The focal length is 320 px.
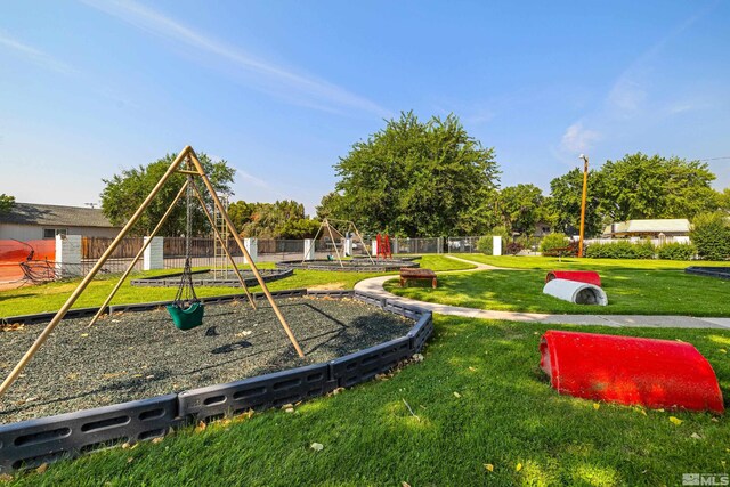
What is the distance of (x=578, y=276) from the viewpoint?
9.80 metres

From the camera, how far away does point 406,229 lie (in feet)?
120

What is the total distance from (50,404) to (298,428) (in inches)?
100.0

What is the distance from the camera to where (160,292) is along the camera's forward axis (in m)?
10.1

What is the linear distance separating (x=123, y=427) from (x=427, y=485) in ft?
7.72

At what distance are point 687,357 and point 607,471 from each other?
5.73 ft

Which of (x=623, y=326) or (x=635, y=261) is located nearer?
(x=623, y=326)

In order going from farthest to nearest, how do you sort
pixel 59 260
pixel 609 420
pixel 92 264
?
1. pixel 92 264
2. pixel 59 260
3. pixel 609 420

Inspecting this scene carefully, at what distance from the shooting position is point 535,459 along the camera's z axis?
233 cm

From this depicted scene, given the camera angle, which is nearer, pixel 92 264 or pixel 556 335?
pixel 556 335

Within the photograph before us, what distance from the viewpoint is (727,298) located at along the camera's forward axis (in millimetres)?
8539

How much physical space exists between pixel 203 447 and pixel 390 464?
4.66ft

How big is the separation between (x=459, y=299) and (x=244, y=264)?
608 inches

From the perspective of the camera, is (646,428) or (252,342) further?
(252,342)

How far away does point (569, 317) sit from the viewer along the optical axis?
22.0 ft

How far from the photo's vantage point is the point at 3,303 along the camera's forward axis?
8391 mm

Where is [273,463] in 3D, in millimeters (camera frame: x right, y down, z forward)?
(-646, 1549, 2271)

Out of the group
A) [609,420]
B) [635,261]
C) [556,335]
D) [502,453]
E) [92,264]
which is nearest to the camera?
[502,453]

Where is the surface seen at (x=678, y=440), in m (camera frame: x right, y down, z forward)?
(2.43, 1.53, 2.50)

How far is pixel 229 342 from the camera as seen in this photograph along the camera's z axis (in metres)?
5.07

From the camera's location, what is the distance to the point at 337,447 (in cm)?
244

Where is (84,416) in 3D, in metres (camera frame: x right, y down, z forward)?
(-2.12, 1.31, 2.44)

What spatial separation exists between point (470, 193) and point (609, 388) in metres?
34.4
